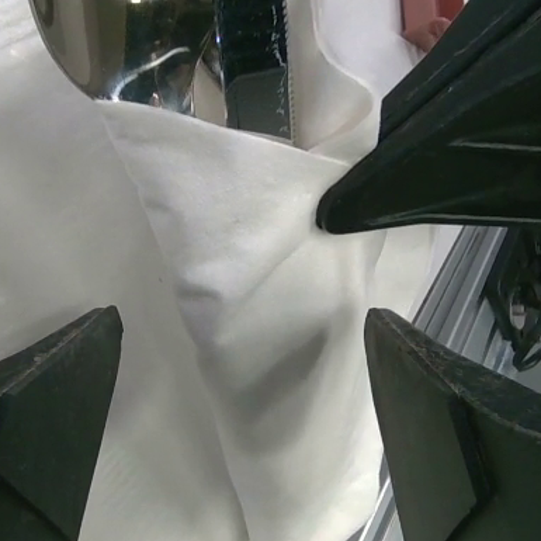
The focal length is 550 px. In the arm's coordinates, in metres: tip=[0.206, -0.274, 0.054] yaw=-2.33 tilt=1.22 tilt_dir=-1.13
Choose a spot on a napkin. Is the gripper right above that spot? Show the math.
Napkin: pixel (274, 292)
Spot straight below the gripper: (242, 317)
Offset right in the picture ≈ -0.006 m, ignoring height (the point only appears right of the landing spot because of the viewpoint)
Offset up in the picture ≈ 0.005 m
Picture right, in the arm's axes = (cos(yaw), sin(yaw)) = (cos(-2.33), sin(-2.33)) = (-0.688, -0.725)
Picture up, in the arm's axes = (-sin(yaw), cos(yaw)) = (0.725, -0.688)
Move = offset right · picture right + offset up · picture up = -0.006 · (-0.688, -0.725) + 0.005 · (0.725, -0.688) = (0.008, 0.001) m
Goal = tip + move = (0.206, -0.274) + (0.008, 0.001) = (0.214, -0.273) m
Length of the move = √(0.008² + 0.001²) = 0.008 m
Lined up (within 0.02 m)? 0.008 < 0.02, so yes
